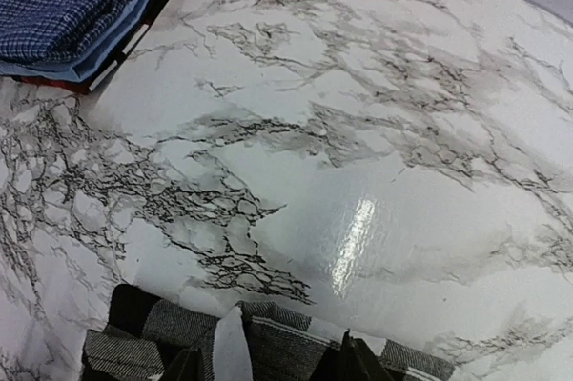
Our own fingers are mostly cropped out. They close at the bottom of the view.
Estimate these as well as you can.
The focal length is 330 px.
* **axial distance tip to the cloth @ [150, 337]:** 45 mm
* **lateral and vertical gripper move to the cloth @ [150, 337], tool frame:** 58 mm to the left, then 45 mm down
